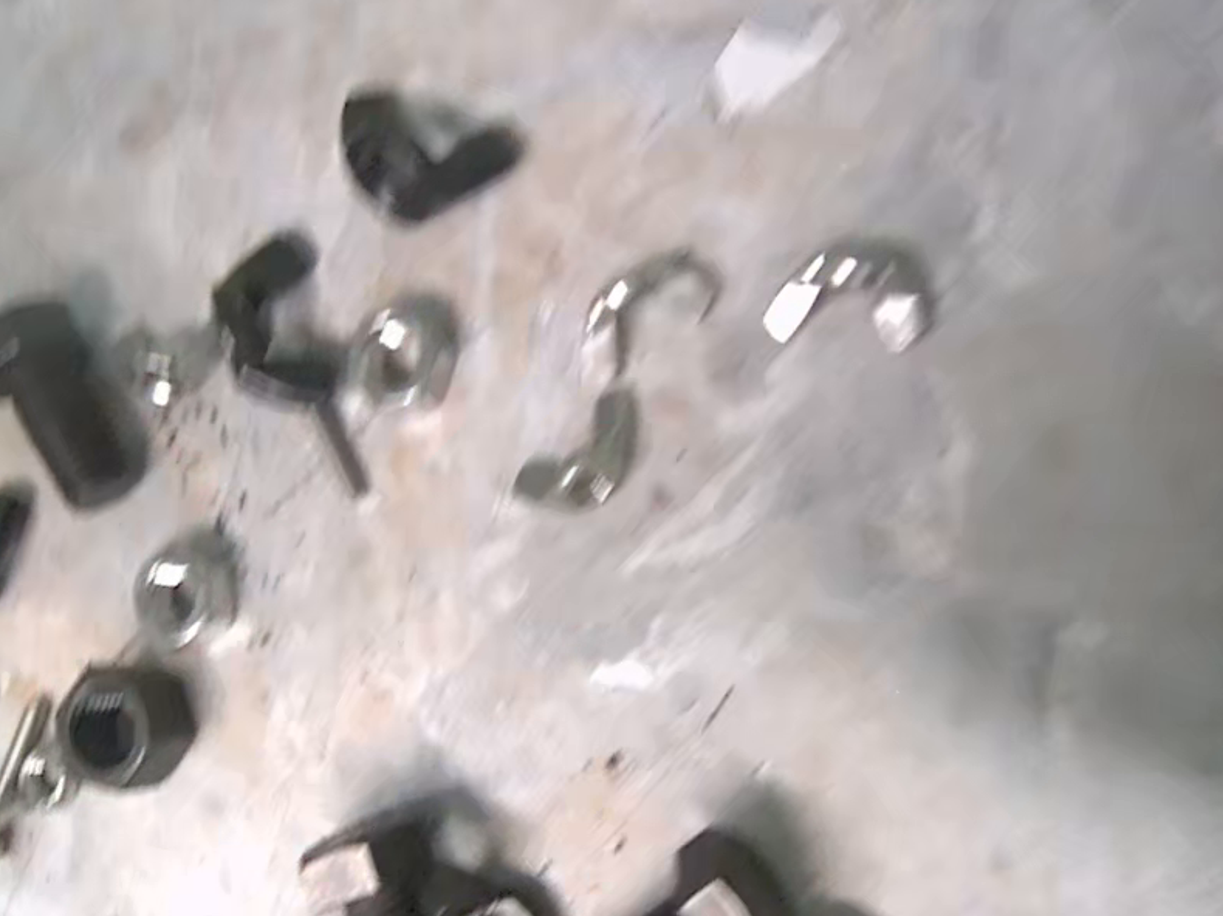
To get the black nut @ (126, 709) to the horizontal middle of the wrist-camera image, which way does it need to be moved sideways?
Answer:
Right
Is the black nut narrow enough to fit between gripper fingers that open to 70 mm?
Answer:
Yes
